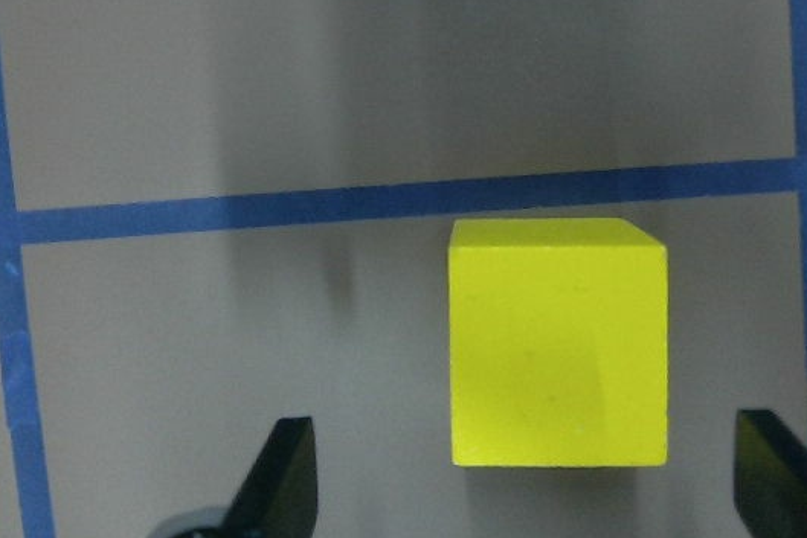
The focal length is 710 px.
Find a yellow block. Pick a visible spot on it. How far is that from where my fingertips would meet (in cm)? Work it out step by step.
Where the fingertips would meet: pixel (521, 431), depth ≈ 16.0 cm
Yellow block: pixel (559, 351), depth ≈ 16.1 cm
Ahead = object depth − fingertip depth = 16.1 − 16.0 = 0.1 cm
Right of the fingertips ≈ 0.9 cm
Down from the fingertips ≈ -1.8 cm
Straight-line distance = √(ahead² + right² + down²) = √(0.1² + 0.9² + (-1.8)²) = 2.0 cm
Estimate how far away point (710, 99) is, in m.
0.204
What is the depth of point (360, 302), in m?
0.209
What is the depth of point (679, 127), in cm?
20.5
